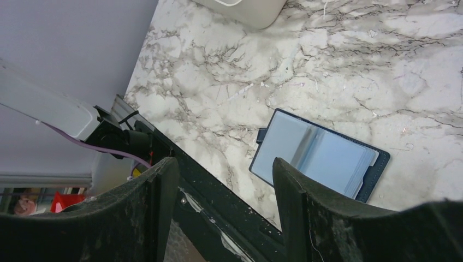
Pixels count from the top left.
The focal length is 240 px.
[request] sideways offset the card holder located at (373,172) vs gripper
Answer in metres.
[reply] Right by 0.156 m
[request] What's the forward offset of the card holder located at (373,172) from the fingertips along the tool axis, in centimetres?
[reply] Approximately 4.7 cm
